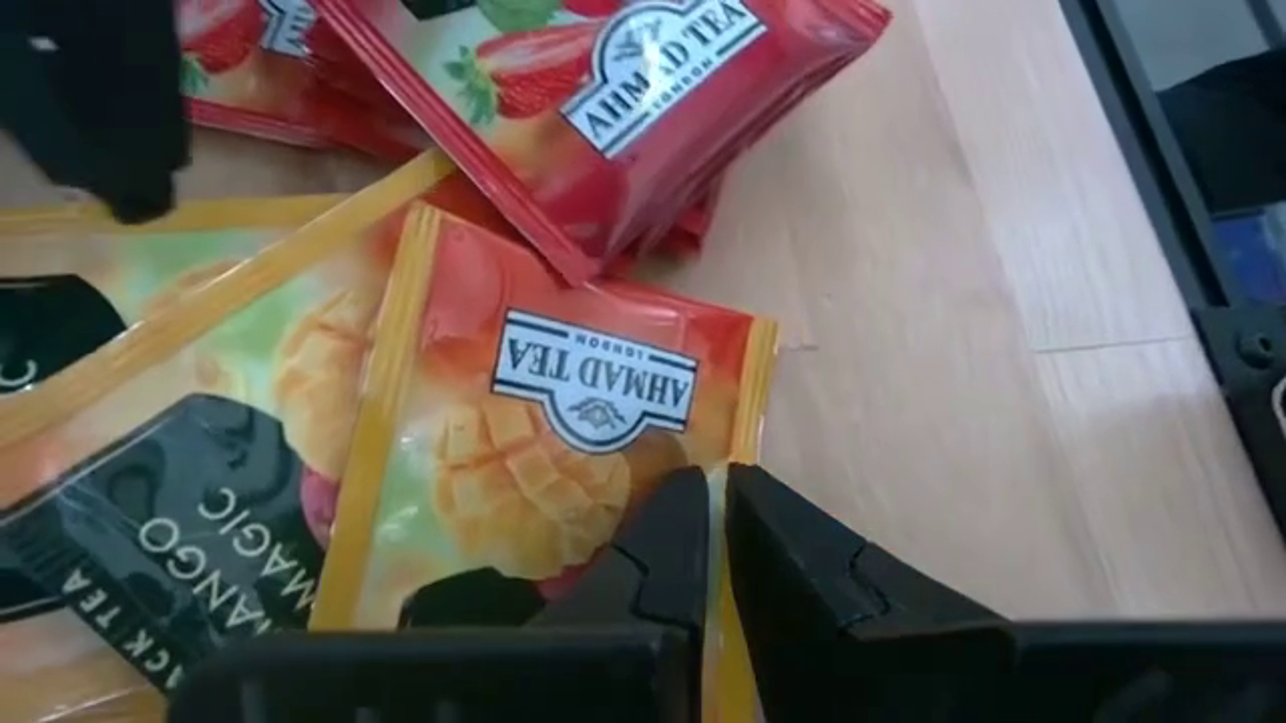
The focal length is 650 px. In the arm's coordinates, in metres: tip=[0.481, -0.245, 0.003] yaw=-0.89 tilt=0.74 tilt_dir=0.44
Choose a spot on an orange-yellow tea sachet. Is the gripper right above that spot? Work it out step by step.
Orange-yellow tea sachet: pixel (553, 432)
Where the gripper would land: (709, 483)
Gap right in the picture ~ -0.027 m
Gap up in the picture ~ 0.003 m
Picture right, in the arm's axes = (cos(yaw), sin(yaw)) = (cos(-0.89), sin(-0.89)) = (0.629, -0.777)
Picture up, in the arm's axes = (-sin(yaw), cos(yaw)) = (0.777, 0.629)
Move = gap right * picture right + gap up * picture up = -0.027 * (0.629, -0.777) + 0.003 * (0.777, 0.629) = (-0.015, 0.023) m
New position = tip + move = (0.481, -0.245) + (-0.015, 0.023) = (0.466, -0.222) m
Length of the move = sqrt((-0.015)**2 + 0.023**2) = 0.027 m
Lined up (within 0.02 m)? 0.027 >= 0.02, so no
